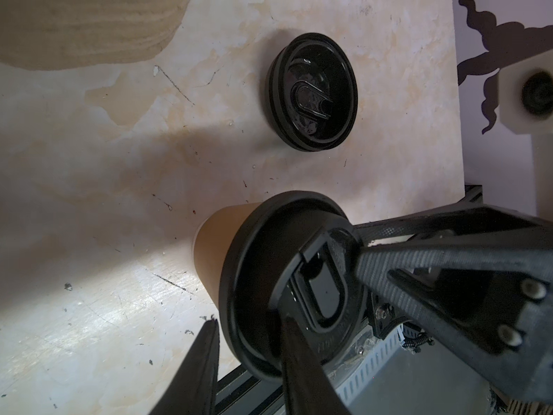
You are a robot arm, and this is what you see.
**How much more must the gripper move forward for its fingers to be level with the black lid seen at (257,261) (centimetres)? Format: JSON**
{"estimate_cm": 1.5}

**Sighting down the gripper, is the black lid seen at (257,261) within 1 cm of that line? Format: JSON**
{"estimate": false}

